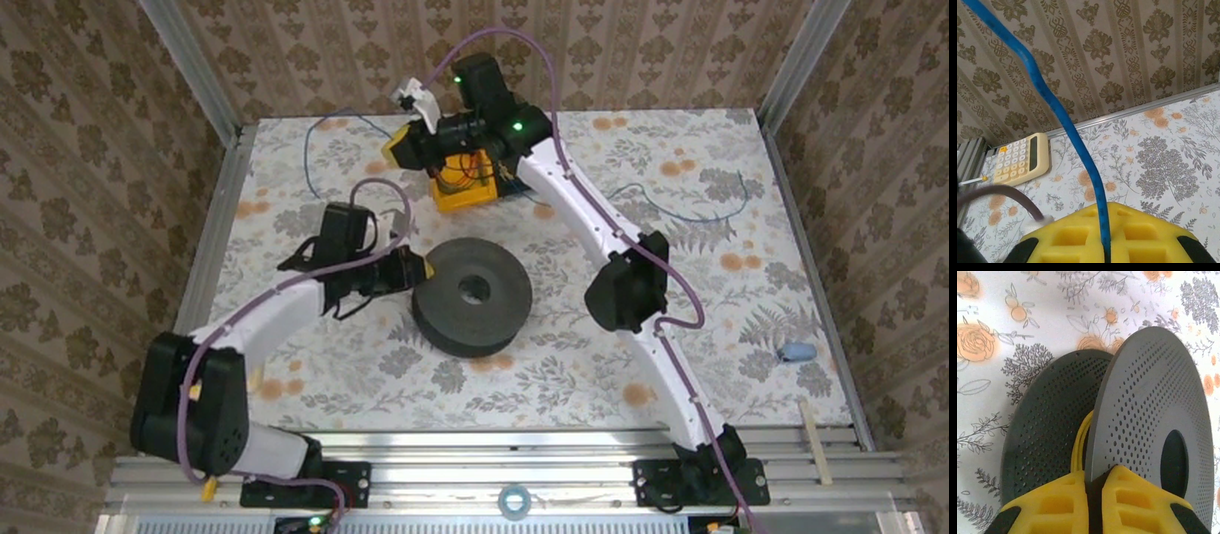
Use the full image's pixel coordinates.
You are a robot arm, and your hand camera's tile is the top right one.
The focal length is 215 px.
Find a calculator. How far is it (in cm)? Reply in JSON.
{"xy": [1020, 159], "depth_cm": 48.7}
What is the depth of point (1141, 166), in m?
0.419
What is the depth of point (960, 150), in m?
0.616
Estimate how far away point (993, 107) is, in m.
0.572
